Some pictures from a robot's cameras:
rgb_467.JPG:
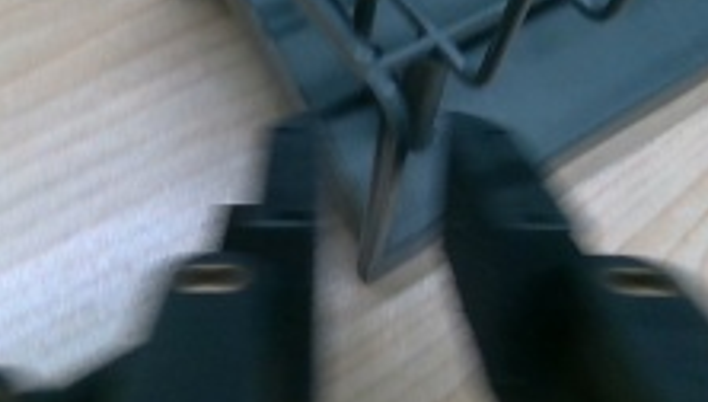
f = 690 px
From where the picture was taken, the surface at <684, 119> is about 16 centimeters away.
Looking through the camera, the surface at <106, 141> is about 15 centimeters away.
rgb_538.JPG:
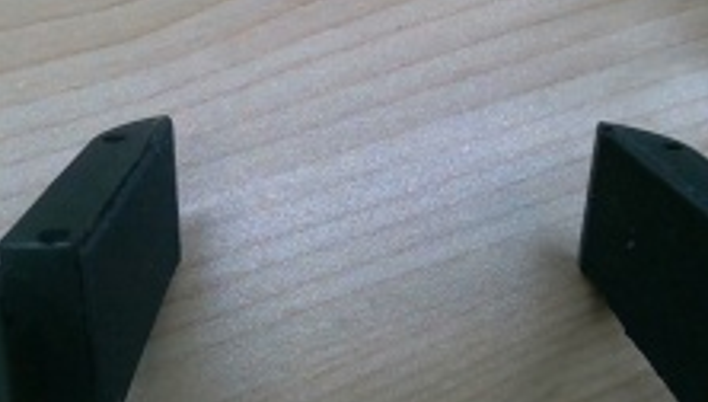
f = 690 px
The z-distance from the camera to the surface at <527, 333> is 11 centimeters.
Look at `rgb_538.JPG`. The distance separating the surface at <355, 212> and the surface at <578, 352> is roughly 4 centimeters.
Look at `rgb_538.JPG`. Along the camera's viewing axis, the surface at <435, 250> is 11 centimeters out.
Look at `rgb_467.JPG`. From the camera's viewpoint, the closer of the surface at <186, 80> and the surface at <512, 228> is the surface at <512, 228>.
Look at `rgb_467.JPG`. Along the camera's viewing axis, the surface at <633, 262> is 7 centimeters out.
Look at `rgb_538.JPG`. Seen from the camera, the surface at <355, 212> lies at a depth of 11 centimeters.
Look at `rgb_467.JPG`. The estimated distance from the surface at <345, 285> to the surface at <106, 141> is 6 centimeters.
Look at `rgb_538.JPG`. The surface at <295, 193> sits 11 centimeters from the camera.
